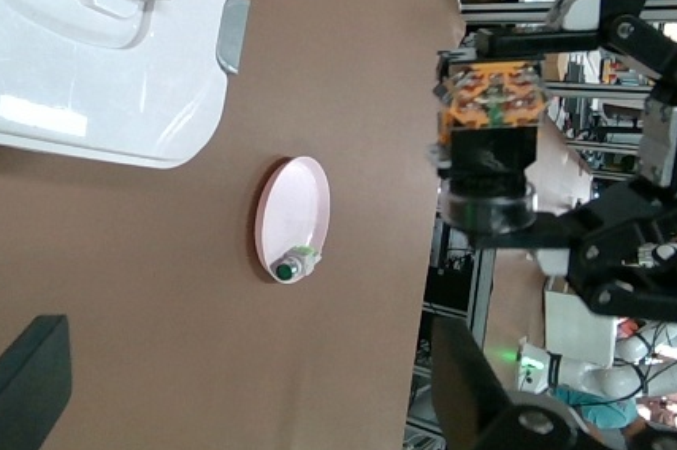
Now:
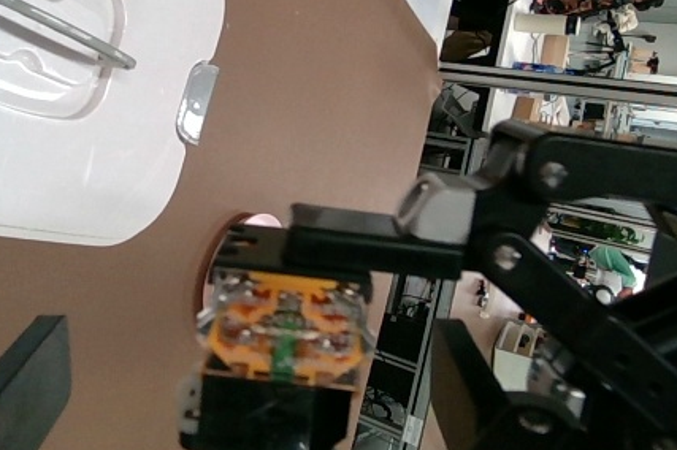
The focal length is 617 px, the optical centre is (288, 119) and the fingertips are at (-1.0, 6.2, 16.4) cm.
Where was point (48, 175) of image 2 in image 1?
[109, 99]
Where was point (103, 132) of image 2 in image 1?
[153, 60]
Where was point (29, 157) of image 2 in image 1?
[91, 83]
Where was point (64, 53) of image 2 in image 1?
out of view
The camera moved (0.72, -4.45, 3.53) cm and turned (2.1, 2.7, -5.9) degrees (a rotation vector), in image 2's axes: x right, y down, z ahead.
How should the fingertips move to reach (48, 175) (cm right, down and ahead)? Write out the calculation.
Match in image 1: (109, 99)
Lens distortion: small
With the camera's turn undone = (109, 99) rotated by (-2.1, -2.7, 5.9) degrees = (79, 101)
Shift in y = 101 − 175 = -74 px
Pixels from centre = 101 − 119 = -18 px
Depth = (focal length × move down − pixels from centre × move ahead) / shift = (617 × (-4.45) − (-18) × 3.53) / (-74) = (-2745.65 − (-63.54)) / (-74) = -2682.11 / (-74) = 36.2 cm
Right of the camera = (x − centre x) × depth / focal length = (48 − 288) × 36.2 / 617 = -14.1 cm
Down from the camera = (y − centre y) × depth / focal length = (175 − 119) × 36.2 / 617 = 3.3 cm
From the fingertips = (right, down, depth) − fingertips = (-14.1, 3.3, 36.2) − (-1.0, 6.2, 16.4) = (-13.1, -2.9, 19.8) cm
Is that point where the fingertips would close? no
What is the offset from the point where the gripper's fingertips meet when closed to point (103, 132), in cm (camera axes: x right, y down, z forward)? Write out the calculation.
Match in image 1: (153, 60)
Lens distortion: small
With the camera's turn undone = (153, 60) rotated by (-2.1, -2.7, 5.9) degrees = (128, 67)
Shift in y = 67 − 132 = -65 px
Pixels from centre = 67 − 119 = -52 px
Depth = (focal length × move down − pixels from centre × move ahead) / shift = (617 × (-4.45) − (-52) × 3.53) / (-65) = (-2745.65 − (-183.56)) / (-65) = -2562.09 / (-65) = 39.4 cm
Right of the camera = (x − centre x) × depth / focal length = (103 − 288) × 39.4 / 617 = -11.8 cm
Down from the camera = (y − centre y) × depth / focal length = (132 − 119) × 39.4 / 617 = 0.8 cm
From the fingertips = (right, down, depth) − fingertips = (-11.8, 0.8, 39.4) − (-1.0, 6.2, 16.4) = (-10.8, -5.4, 23.0) cm
Is that point where the fingertips would close? no
